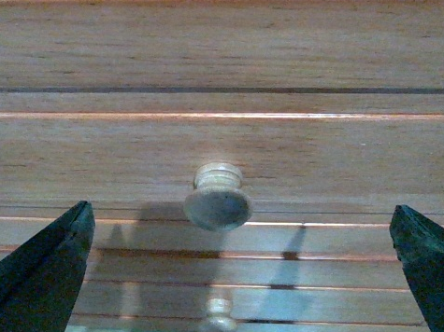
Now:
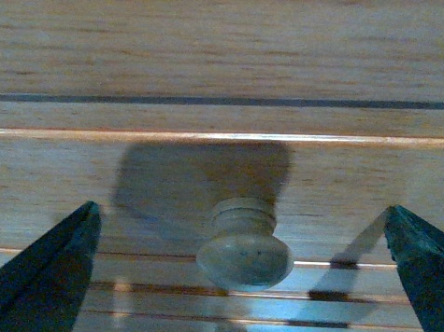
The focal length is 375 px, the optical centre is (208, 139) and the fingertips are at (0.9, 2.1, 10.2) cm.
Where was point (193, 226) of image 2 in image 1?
[183, 189]
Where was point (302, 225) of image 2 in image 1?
[262, 186]
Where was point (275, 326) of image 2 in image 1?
[254, 291]
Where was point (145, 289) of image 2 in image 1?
[148, 254]
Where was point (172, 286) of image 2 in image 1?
[170, 251]
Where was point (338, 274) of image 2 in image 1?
[298, 233]
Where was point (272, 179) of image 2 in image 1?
[235, 147]
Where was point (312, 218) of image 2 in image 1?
[268, 180]
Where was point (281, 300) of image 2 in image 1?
[256, 261]
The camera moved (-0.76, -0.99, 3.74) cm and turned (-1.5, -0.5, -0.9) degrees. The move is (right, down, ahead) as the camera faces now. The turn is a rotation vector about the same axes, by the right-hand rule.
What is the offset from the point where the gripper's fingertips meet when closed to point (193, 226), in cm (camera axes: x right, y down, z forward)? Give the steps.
In image 1: (183, 189)
Lens distortion: small
Corrected for the turn = (183, 189) rotated by (1.5, 0.5, 0.9) degrees = (186, 179)
Parallax in y = 179 − 226 = -47 px
Pixels from centre = 179 − 139 = 40 px
Depth = (focal length × move down − pixels from centre × move ahead) ÷ parallax = (375 × (-0.99) − 40 × 3.74) ÷ (-47) = (-371.25 − 149.6) ÷ (-47) = -520.85 ÷ (-47) = 11.1 cm
Right of the camera = (x − centre x) × depth ÷ focal length = (193 − 208) × 11.1 ÷ 375 = -0.4 cm
Down from the camera = (y − centre y) × depth ÷ focal length = (226 − 139) × 11.1 ÷ 375 = 2.6 cm
Offset = (right, down, depth) − fingertips = (-0.4, 2.6, 11.1) − (0.9, 2.1, 10.2) = (-1.3, 0.5, 0.9) cm
Between the fingers? maybe
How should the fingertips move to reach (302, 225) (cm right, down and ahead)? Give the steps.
In image 1: (262, 186)
Lens distortion: small
Corrected for the turn = (262, 186) rotated by (1.5, 0.5, 0.9) degrees = (265, 177)
Parallax in y = 177 − 225 = -48 px
Pixels from centre = 177 − 139 = 38 px
Depth = (focal length × move down − pixels from centre × move ahead) ÷ parallax = (375 × (-0.99) − 38 × 3.74) ÷ (-48) = (-371.25 − 142.12) ÷ (-48) = -513.37 ÷ (-48) = 10.7 cm
Right of the camera = (x − centre x) × depth ÷ focal length = (302 − 208) × 10.7 ÷ 375 = 2.7 cm
Down from the camera = (y − centre y) × depth ÷ focal length = (225 − 139) × 10.7 ÷ 375 = 2.5 cm
Offset = (right, down, depth) − fingertips = (2.7, 2.5, 10.7) − (0.9, 2.1, 10.2) = (1.8, 0.4, 0.5) cm
Between the fingers? yes
